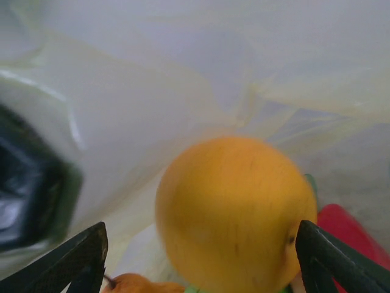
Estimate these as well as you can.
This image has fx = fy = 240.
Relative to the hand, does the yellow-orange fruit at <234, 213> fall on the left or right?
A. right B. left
A.
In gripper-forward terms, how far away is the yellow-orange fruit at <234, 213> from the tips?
13mm
